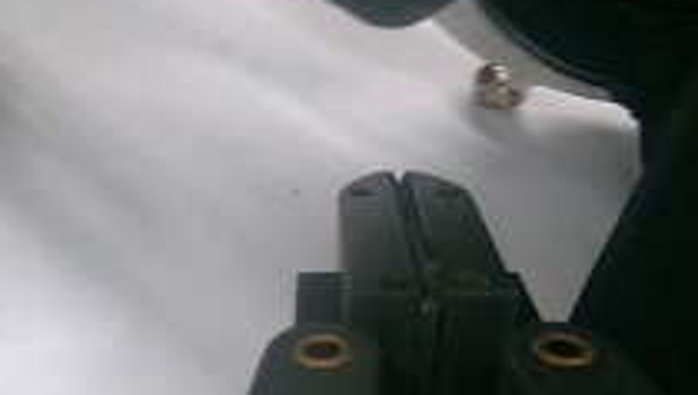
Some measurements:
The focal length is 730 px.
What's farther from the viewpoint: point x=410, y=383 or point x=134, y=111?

point x=134, y=111

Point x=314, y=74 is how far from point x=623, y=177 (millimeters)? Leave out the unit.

73

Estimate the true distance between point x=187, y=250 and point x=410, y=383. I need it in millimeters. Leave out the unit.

80

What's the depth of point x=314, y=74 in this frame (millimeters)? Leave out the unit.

170

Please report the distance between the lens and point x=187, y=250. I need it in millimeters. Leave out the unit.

141

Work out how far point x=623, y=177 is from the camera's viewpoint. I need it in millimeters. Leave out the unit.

155

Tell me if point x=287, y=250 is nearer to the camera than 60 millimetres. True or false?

false

